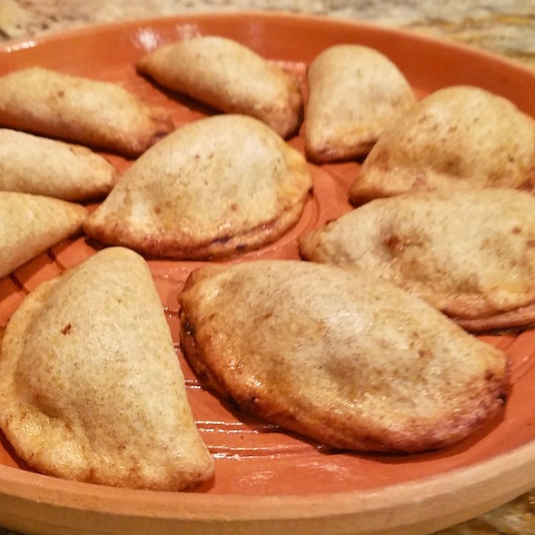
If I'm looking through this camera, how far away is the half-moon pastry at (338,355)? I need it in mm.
344

